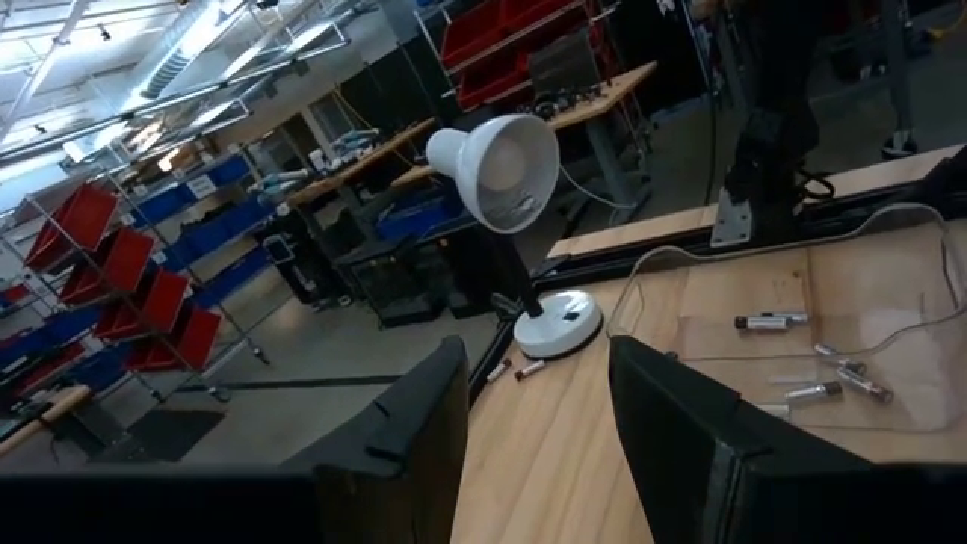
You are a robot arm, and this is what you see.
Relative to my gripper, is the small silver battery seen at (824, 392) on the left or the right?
right

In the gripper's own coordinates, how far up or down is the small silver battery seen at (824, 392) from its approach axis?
down: 0.182 metres

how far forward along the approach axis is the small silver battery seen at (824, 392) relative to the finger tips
0.265 metres

